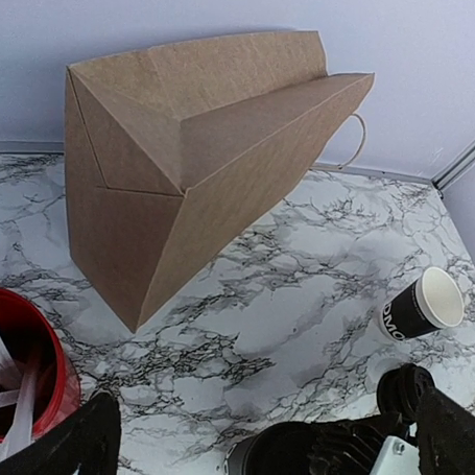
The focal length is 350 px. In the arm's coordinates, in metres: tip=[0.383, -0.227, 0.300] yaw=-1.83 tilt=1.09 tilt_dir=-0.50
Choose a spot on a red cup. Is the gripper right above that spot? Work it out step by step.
Red cup: at (20, 315)
Spot straight below the gripper: (152, 431)
Error right in the image ≈ -0.129 m
Error up in the image ≈ 0.066 m
Image right, in the arm's axes = (cos(yaw), sin(yaw)) = (cos(-1.83), sin(-1.83)) = (-0.256, -0.967)
Image up, in the arm's axes = (-sin(yaw), cos(yaw)) = (0.967, -0.256)
Move = error right · image right + error up · image up = -0.129 · (-0.256, -0.967) + 0.066 · (0.967, -0.256) = (0.097, 0.108) m
Goal = tip + move = (0.383, -0.227) + (0.097, 0.108) = (0.480, -0.119) m
Length of the move = √(0.097² + 0.108²) = 0.145 m
Lined up (within 0.02 m)? 0.145 ≥ 0.02, so no
